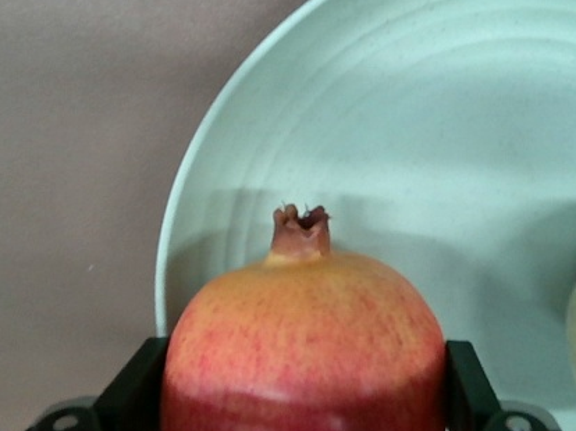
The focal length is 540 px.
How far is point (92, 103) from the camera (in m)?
0.17
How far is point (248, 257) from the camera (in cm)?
17.3
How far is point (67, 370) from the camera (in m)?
0.19
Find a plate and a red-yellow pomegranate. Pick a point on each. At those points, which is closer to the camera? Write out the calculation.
Plate: at (526, 88), depth ≈ 16.8 cm
Red-yellow pomegranate: at (304, 377), depth ≈ 10.8 cm
Comparison: 10.8 < 16.8
Closer to the camera: red-yellow pomegranate
